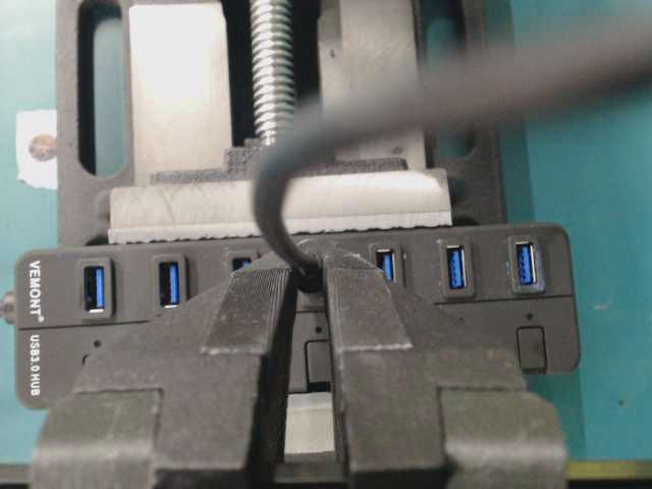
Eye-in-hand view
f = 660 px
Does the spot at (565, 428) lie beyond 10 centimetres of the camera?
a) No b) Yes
b) Yes
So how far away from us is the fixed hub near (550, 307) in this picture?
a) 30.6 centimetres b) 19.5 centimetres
b) 19.5 centimetres
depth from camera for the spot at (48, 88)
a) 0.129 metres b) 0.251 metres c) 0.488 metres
b) 0.251 metres
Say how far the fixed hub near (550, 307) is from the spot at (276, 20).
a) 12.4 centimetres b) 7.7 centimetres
a) 12.4 centimetres
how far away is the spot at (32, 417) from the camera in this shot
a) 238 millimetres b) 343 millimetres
a) 238 millimetres
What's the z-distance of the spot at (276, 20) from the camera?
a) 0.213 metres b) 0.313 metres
a) 0.213 metres
